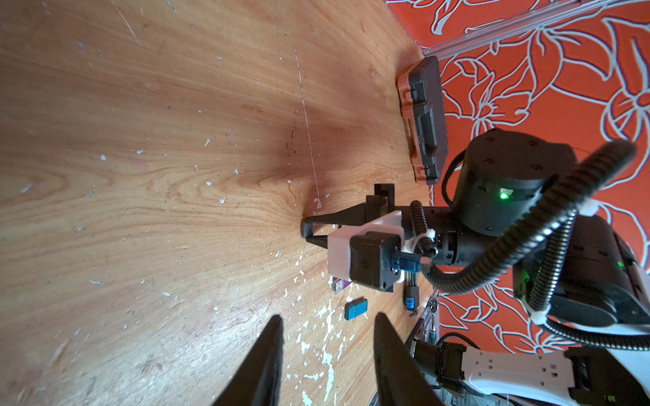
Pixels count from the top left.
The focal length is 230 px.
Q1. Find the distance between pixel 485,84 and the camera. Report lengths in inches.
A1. About 26.3 inches

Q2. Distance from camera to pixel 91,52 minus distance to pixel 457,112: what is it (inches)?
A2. About -23.1 inches

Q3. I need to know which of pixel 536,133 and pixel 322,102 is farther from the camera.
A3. Pixel 536,133

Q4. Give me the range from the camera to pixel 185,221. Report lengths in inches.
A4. About 6.7 inches

